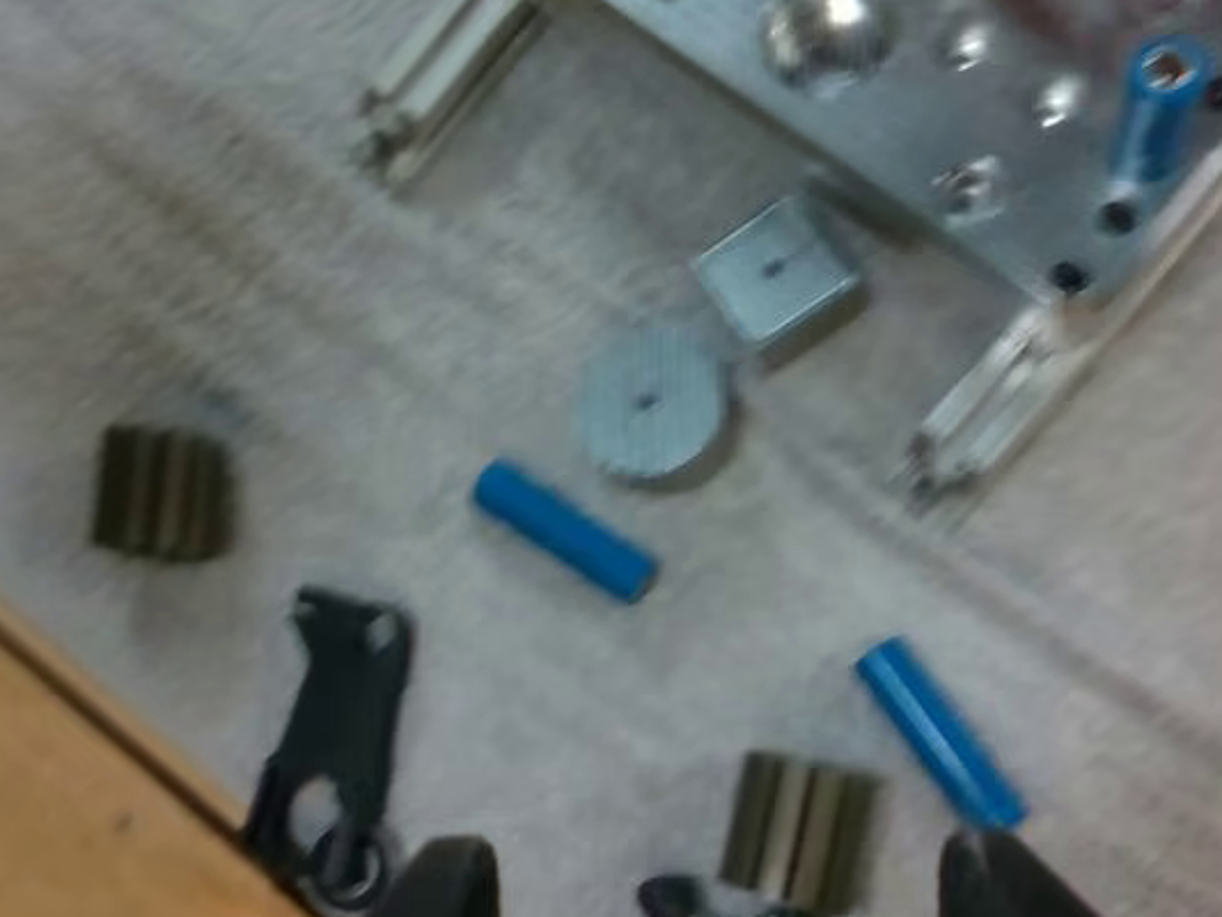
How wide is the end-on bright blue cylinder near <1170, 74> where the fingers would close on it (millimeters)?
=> About 16 mm.
